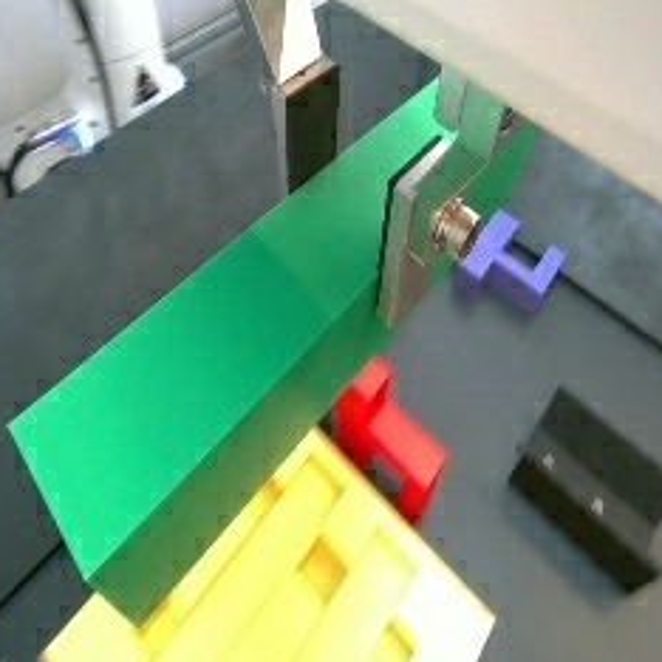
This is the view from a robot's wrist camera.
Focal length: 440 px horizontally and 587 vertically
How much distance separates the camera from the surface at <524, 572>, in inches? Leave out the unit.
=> 15.4
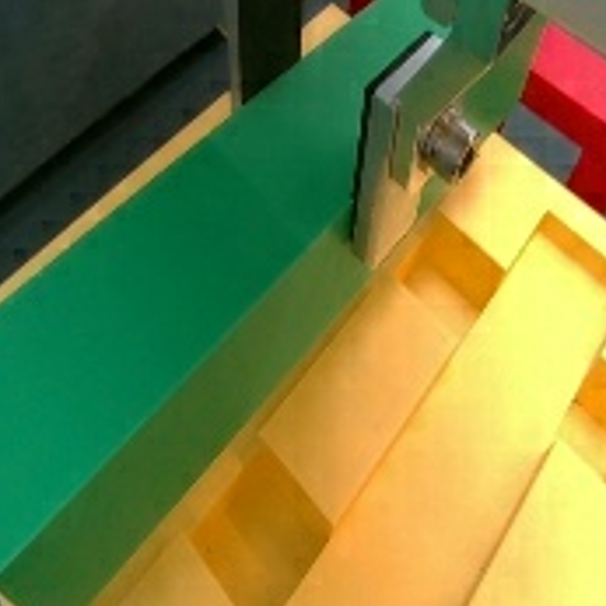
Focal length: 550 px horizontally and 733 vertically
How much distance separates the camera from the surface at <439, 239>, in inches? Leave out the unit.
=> 9.1
